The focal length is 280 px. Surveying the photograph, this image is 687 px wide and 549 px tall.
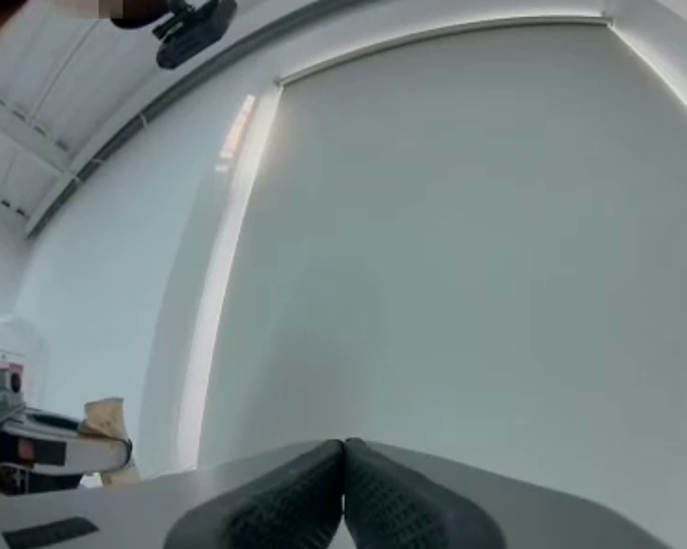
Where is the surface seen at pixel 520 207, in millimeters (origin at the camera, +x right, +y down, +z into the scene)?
(410, -161, 591)

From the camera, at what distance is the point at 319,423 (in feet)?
1.77

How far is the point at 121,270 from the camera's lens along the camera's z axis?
0.83m

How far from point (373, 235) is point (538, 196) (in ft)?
1.36

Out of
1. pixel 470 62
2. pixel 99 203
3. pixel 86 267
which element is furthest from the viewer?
pixel 99 203

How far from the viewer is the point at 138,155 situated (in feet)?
4.44

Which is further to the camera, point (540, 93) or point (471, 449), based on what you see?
point (540, 93)

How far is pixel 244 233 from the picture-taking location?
89.1 cm

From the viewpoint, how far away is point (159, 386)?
579mm

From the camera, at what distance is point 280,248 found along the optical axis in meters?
0.80

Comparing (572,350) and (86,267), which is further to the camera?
(86,267)

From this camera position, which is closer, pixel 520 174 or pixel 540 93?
pixel 520 174

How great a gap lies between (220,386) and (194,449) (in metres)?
0.19

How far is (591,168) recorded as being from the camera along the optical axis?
0.56 metres

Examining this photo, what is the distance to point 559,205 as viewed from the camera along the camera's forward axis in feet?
1.83

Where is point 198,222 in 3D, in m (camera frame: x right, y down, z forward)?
(-0.428, -0.159, 0.778)

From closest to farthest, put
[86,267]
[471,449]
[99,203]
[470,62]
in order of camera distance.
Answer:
[471,449]
[470,62]
[86,267]
[99,203]

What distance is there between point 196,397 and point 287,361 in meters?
0.29

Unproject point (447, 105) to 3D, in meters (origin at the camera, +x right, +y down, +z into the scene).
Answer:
(0.337, -0.556, 0.826)

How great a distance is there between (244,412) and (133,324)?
40.3 cm

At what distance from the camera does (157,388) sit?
572 millimetres

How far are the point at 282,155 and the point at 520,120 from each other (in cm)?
80.6

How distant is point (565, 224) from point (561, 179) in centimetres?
13.7
